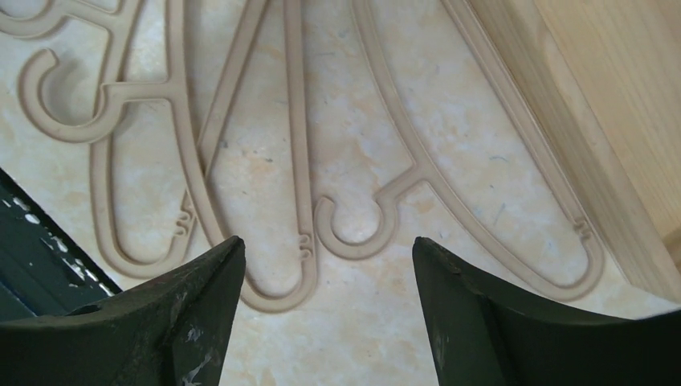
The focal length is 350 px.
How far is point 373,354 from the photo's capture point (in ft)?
1.168

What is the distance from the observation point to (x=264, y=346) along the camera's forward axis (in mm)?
346

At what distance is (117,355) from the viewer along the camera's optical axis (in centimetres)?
6.1

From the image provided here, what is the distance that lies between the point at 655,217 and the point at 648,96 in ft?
0.400

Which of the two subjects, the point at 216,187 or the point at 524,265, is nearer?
the point at 216,187

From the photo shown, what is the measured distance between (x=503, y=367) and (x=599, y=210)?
33.3 centimetres

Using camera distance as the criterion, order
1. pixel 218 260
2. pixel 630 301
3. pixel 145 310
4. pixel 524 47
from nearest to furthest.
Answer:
pixel 145 310
pixel 218 260
pixel 524 47
pixel 630 301

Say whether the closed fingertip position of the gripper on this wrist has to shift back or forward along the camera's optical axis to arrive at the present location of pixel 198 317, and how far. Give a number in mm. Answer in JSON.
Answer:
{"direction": "back", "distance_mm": 52}

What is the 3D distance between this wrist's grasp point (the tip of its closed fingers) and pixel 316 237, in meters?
0.186

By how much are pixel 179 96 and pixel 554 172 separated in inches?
14.18

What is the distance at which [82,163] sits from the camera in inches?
12.05

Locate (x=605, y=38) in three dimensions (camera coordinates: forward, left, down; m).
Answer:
(0.319, -0.246, -0.146)

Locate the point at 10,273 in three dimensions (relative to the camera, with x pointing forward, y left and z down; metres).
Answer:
(0.312, 0.300, 0.071)

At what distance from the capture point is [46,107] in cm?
29.7

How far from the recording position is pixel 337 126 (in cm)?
31.8

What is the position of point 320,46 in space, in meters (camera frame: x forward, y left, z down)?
(0.306, 0.018, -0.132)

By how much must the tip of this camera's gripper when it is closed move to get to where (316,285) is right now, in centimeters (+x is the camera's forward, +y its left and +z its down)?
(19.1, 2.0, 6.7)

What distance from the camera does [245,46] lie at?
11.87 inches

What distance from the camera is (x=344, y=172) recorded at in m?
0.325

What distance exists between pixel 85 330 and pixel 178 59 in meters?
0.300

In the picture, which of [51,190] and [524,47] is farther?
[51,190]

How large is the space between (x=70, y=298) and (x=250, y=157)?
21.6cm

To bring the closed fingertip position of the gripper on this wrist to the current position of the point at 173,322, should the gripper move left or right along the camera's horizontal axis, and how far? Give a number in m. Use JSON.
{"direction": "left", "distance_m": 0.036}

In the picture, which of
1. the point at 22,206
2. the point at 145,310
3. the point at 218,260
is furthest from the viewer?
the point at 22,206

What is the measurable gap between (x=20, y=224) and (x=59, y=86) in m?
0.129

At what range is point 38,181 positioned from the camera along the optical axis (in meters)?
0.306
